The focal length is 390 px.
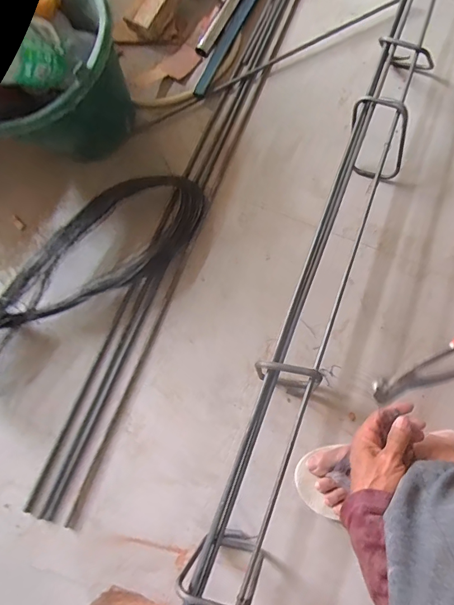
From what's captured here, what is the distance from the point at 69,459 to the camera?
664 millimetres

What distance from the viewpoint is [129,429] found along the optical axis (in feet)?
2.12

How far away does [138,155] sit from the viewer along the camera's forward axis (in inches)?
28.60

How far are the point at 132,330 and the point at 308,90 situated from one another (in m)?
0.52

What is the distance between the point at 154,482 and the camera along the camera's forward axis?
620mm

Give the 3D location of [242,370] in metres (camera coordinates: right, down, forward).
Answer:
(0.036, 0.103, 0.621)

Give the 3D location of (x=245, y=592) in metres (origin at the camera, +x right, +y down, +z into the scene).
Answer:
(0.031, 0.327, 0.462)

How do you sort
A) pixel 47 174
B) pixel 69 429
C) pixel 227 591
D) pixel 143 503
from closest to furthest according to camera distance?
pixel 227 591, pixel 143 503, pixel 69 429, pixel 47 174

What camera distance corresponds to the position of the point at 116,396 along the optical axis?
664 millimetres

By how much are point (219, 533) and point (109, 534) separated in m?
0.21

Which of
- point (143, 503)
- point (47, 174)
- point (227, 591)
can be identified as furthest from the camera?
point (47, 174)

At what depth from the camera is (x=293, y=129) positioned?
680 mm

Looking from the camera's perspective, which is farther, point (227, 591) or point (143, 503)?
point (143, 503)

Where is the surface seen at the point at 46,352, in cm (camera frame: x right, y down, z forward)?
(-26.0, 7.5, 70.0)

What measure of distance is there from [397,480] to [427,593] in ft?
0.66

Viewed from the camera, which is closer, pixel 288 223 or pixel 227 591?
pixel 227 591

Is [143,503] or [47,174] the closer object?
[143,503]

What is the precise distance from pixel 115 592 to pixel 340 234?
0.60m

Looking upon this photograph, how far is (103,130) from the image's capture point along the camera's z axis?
69.0 centimetres

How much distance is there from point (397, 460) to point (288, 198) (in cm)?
44.4

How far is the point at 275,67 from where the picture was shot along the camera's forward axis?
2.283ft

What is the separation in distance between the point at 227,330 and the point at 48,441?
0.31m

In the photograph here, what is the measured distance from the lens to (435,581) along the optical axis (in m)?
0.21
